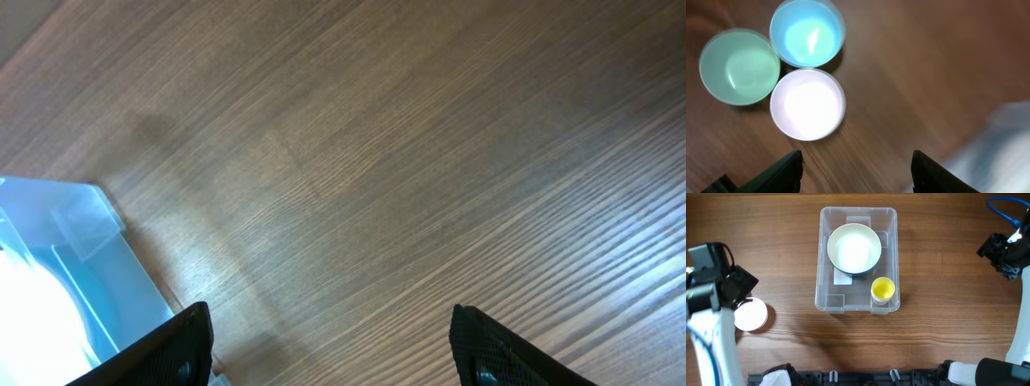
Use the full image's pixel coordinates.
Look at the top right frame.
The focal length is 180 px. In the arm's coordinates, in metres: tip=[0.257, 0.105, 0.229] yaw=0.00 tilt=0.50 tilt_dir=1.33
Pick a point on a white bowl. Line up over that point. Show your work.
White bowl: at (808, 104)
Going straight down, the gripper lands at: (841, 120)
Offset right in the picture ≈ -0.063 m
Offset up in the picture ≈ 0.025 m
Picture right, in the arm's axes = (cos(yaw), sin(yaw)) = (cos(0.00), sin(0.00)) = (1.000, 0.000)
Picture up, in the arm's axes = (-sin(yaw), cos(yaw)) = (0.000, 1.000)
Move = offset right × picture right + offset up × picture up = -0.063 × (1.000, 0.000) + 0.025 × (0.000, 1.000) = (-0.063, 0.025) m
Target = tip + move = (0.257, 0.105) + (-0.063, 0.025) = (0.194, 0.130) m
Distance to move = √((-0.063)² + 0.025²) = 0.068 m
Lined up before moving (within 0.02 m)? 0.068 ≥ 0.02, so no
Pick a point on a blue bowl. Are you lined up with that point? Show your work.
Blue bowl: at (808, 33)
Going straight down, the gripper lands at: (841, 120)
Offset right in the picture ≈ -0.066 m
Offset up in the picture ≈ 0.162 m
Picture right, in the arm's axes = (cos(yaw), sin(yaw)) = (cos(0.00), sin(0.00)) = (1.000, 0.000)
Picture up, in the arm's axes = (-sin(yaw), cos(yaw)) = (0.000, 1.000)
Move = offset right × picture right + offset up × picture up = -0.066 × (1.000, 0.000) + 0.162 × (0.000, 1.000) = (-0.066, 0.162) m
Target = tip + move = (0.257, 0.105) + (-0.066, 0.162) = (0.191, 0.267) m
Distance to move = √((-0.066)² + 0.162²) = 0.175 m
Lined up (within 0.02 m)? 0.175 ≥ 0.02, so no
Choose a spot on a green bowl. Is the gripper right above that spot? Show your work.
Green bowl: at (738, 66)
Going straight down, the gripper lands at: (841, 120)
Offset right in the picture ≈ -0.188 m
Offset up in the picture ≈ 0.093 m
Picture right, in the arm's axes = (cos(yaw), sin(yaw)) = (cos(0.00), sin(0.00)) = (1.000, 0.000)
Picture up, in the arm's axes = (-sin(yaw), cos(yaw)) = (0.000, 1.000)
Move = offset right × picture right + offset up × picture up = -0.188 × (1.000, 0.000) + 0.093 × (0.000, 1.000) = (-0.188, 0.093) m
Target = tip + move = (0.257, 0.105) + (-0.188, 0.093) = (0.069, 0.198) m
Distance to move = √((-0.188)² + 0.093²) = 0.210 m
Lined up (within 0.02 m)? 0.210 ≥ 0.02, so no
